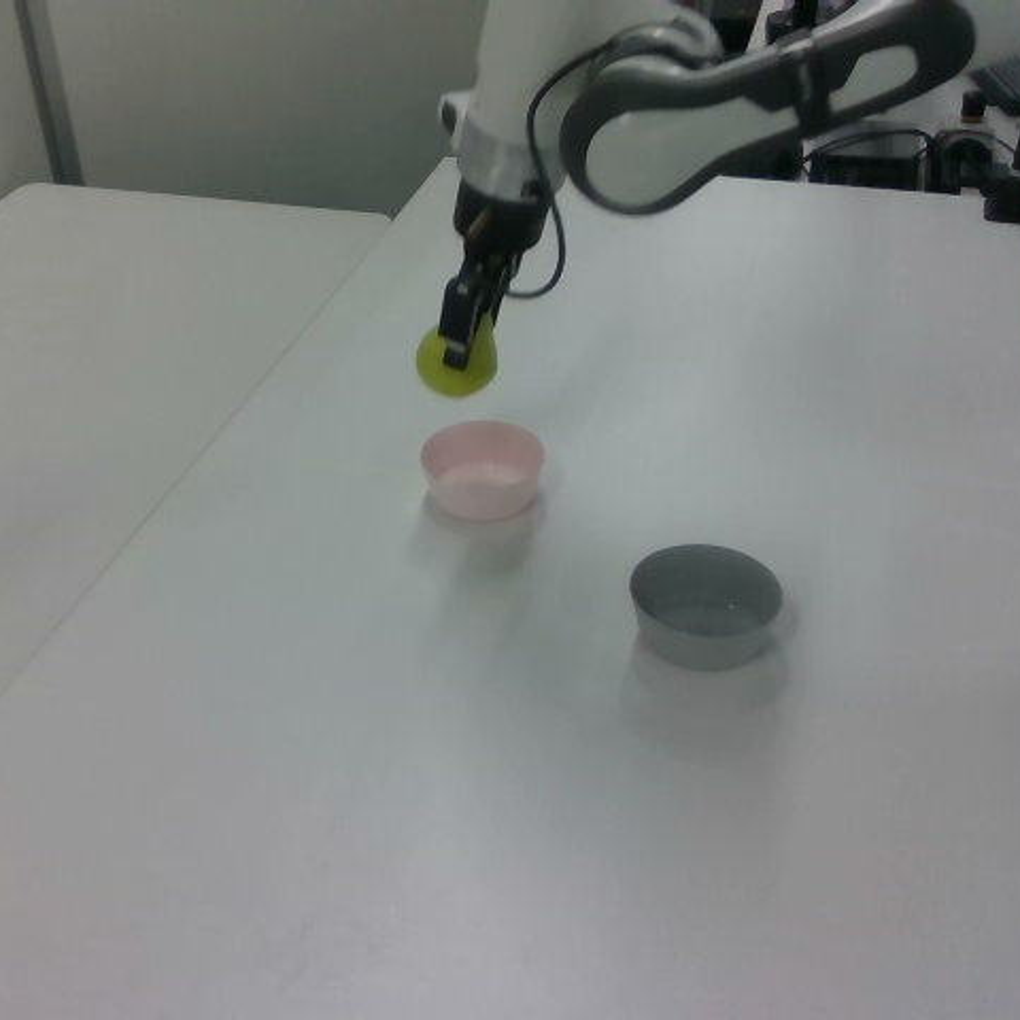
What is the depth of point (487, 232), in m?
1.026
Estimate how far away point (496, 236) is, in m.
1.026
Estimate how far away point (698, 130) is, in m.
0.836
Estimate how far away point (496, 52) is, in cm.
92.5
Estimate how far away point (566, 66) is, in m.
0.917
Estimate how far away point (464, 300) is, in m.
1.038
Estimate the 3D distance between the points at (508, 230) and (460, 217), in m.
0.044
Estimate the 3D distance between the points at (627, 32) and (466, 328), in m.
0.260
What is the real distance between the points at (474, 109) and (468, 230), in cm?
10.0
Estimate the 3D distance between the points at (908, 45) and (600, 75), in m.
0.192
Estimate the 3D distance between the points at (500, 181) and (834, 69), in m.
0.263
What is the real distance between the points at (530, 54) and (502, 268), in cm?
19.7
